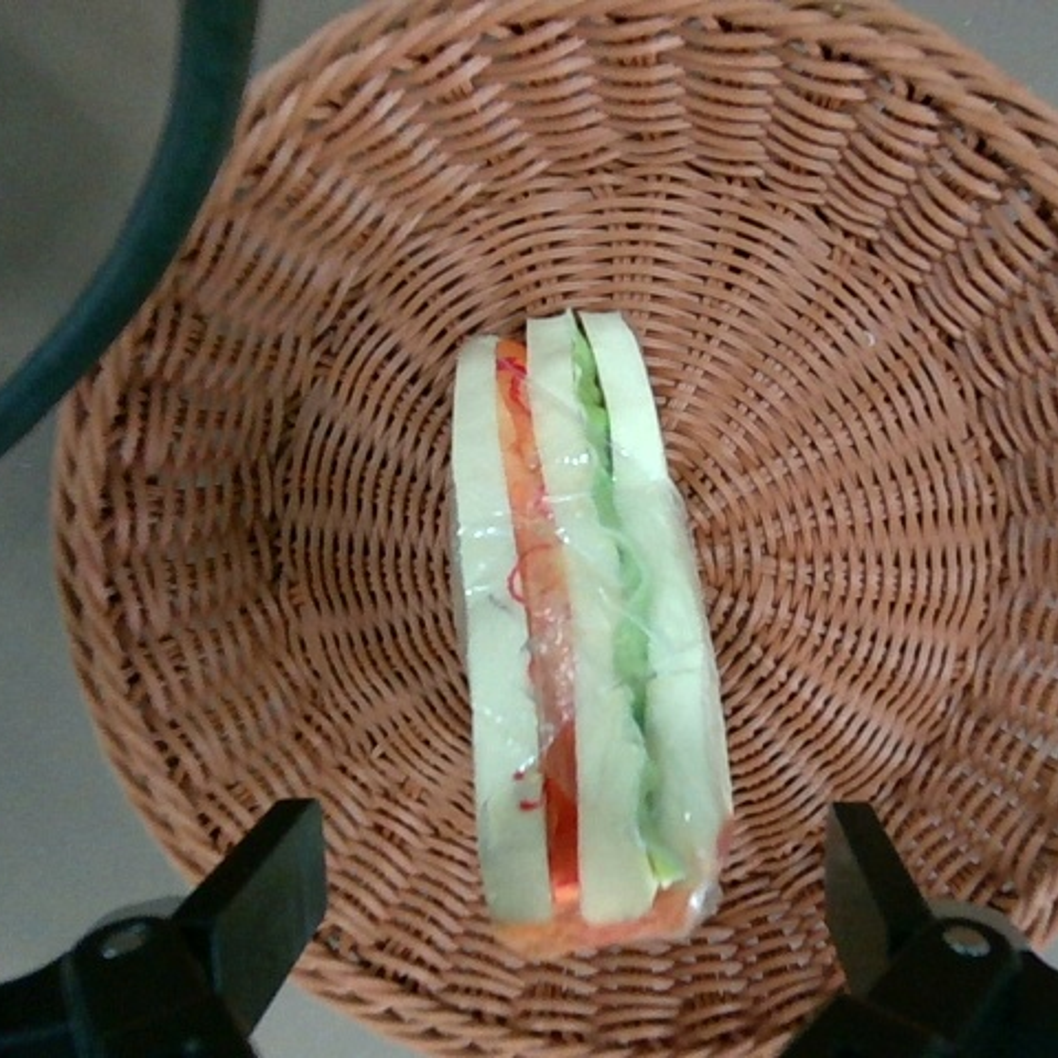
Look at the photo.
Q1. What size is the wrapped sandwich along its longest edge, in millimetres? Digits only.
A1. 147

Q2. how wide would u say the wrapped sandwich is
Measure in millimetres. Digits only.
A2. 49

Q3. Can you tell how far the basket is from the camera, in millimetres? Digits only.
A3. 241

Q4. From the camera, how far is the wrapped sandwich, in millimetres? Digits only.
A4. 164

